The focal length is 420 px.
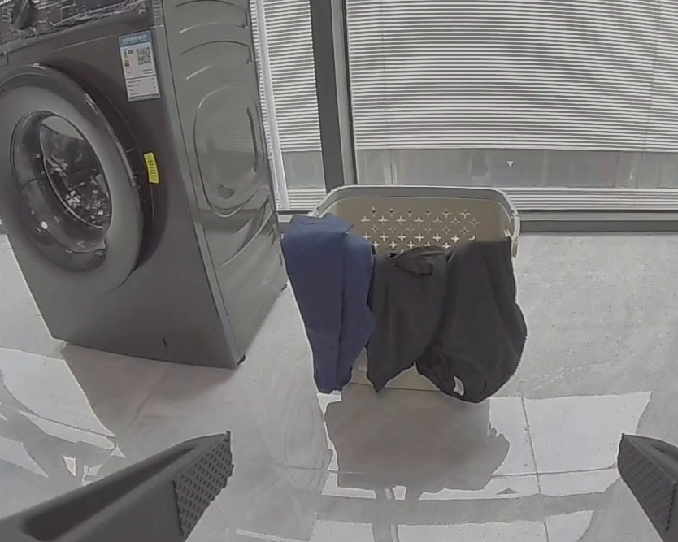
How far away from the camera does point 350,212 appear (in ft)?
3.032

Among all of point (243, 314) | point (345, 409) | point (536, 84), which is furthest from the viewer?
point (536, 84)

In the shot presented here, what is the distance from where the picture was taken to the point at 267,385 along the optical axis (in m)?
0.920

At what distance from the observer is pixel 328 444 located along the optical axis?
2.515 feet

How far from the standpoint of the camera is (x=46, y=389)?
3.132 feet

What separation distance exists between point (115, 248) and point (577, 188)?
1.422 m

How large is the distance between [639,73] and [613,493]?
1281 mm

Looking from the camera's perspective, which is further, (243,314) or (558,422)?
(243,314)

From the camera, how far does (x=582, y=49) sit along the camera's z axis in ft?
3.602

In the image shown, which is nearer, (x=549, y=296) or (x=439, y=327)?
(x=439, y=327)

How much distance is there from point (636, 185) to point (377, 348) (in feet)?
4.058

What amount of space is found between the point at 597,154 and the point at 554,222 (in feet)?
0.951

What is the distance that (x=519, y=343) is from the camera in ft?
2.221

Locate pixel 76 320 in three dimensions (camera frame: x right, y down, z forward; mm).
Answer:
(-669, 134, 1013)

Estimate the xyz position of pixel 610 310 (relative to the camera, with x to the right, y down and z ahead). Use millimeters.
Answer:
(693, 117, 956)

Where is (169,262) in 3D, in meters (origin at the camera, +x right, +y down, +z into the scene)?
(-0.335, -0.014, 0.825)

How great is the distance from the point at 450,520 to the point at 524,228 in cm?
105.3

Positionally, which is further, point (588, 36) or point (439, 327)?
point (588, 36)

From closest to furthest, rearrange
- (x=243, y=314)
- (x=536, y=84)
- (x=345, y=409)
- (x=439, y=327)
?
(x=439, y=327) → (x=345, y=409) → (x=243, y=314) → (x=536, y=84)

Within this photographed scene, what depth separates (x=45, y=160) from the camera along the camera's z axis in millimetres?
874

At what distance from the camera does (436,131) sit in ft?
4.412

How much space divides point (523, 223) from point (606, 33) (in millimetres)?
709

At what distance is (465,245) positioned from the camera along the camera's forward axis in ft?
2.097
